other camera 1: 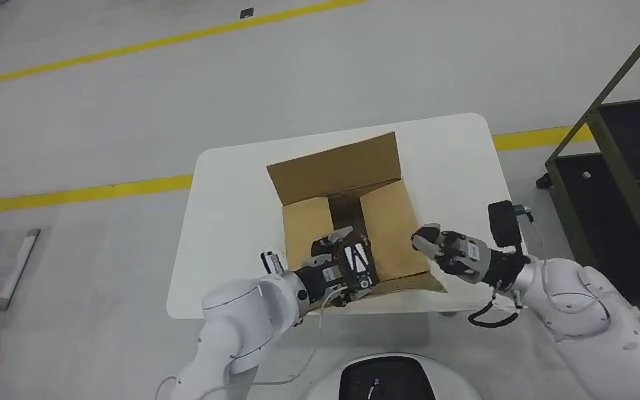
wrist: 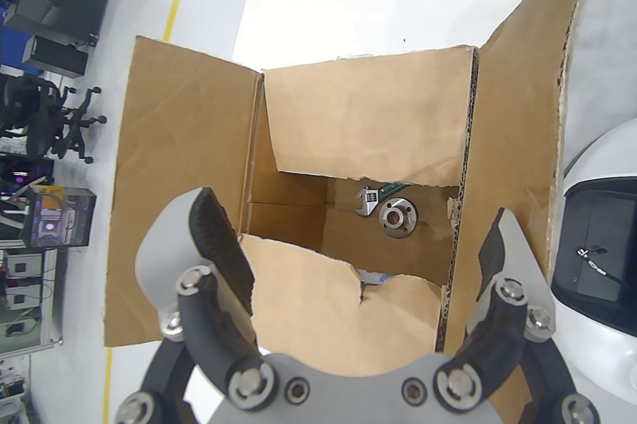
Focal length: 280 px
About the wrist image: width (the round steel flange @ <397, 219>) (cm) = 5.4
